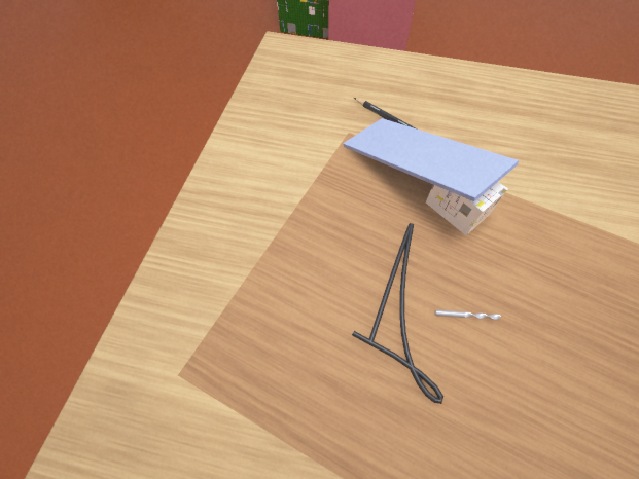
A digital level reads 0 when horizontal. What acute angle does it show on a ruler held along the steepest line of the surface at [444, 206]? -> 90°
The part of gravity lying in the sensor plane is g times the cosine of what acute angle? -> 60°
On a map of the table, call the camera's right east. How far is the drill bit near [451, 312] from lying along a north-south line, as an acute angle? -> 84°
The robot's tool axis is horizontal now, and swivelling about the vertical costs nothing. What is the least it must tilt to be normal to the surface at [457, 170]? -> 69°
